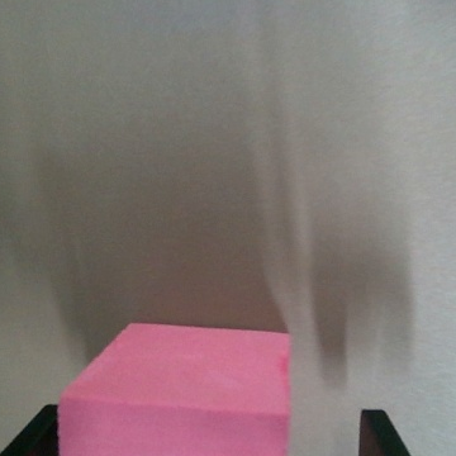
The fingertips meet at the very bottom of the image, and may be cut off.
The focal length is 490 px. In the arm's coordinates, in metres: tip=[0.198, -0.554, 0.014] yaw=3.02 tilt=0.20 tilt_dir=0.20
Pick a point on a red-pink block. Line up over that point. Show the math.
Red-pink block: pixel (177, 446)
Where the gripper would land: (216, 434)
Gap right in the image ≈ 0.001 m
Gap up in the image ≈ 0.019 m (measured in the arm's xy plane; from this camera angle, the point appears below the landing spot)
Image right, in the arm's axes = (cos(yaw), sin(yaw)) = (cos(3.02), sin(3.02)) = (-0.993, 0.121)
Image up, in the arm's axes = (-sin(yaw), cos(yaw)) = (-0.121, -0.993)
Move = gap right × image right + gap up × image up = 0.001 × (-0.993, 0.121) + 0.019 × (-0.121, -0.993) = (-0.003, -0.019) m
Target = tip + move = (0.198, -0.554) + (-0.003, -0.019) = (0.195, -0.573) m
Length of the move = √((-0.003)² + (-0.019)²) = 0.019 m
Already lined up (within 0.02 m)? 0.019 < 0.02, so yes
